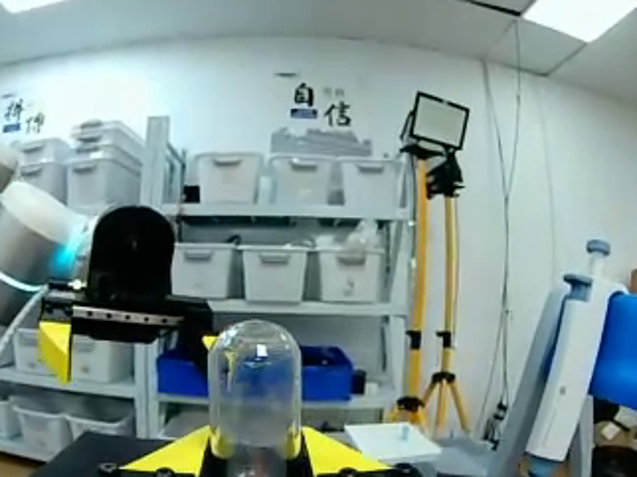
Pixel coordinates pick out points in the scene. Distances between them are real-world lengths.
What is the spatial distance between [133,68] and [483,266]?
253.5cm

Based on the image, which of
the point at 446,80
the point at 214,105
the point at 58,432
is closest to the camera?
the point at 58,432

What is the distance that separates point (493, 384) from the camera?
7.713ft

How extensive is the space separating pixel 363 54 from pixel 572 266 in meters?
1.997

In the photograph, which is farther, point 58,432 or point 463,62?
point 463,62

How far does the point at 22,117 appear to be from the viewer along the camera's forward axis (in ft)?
7.390

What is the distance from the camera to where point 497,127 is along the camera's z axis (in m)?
2.580

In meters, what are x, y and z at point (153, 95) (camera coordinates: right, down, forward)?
(-0.999, -0.916, 2.364)

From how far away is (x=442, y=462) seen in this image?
500 millimetres

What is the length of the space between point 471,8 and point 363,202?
145.2 centimetres

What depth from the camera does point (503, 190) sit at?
8.262ft

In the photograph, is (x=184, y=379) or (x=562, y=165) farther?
(x=562, y=165)

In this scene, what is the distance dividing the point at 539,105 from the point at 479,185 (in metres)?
0.907

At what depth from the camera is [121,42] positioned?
2.364 m

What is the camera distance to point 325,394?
166.2 cm

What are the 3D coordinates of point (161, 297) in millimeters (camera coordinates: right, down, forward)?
(-122, 45, 307)

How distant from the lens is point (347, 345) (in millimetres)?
2290

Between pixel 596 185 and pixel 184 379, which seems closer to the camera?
pixel 184 379

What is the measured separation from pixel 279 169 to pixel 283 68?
38.03 inches

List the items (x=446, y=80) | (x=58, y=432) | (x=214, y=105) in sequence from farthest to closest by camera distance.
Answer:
(x=446, y=80) > (x=214, y=105) > (x=58, y=432)

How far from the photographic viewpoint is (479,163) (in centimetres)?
252.5

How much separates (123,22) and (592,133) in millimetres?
3424

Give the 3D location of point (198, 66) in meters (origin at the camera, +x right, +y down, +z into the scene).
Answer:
(-0.720, -1.109, 2.416)
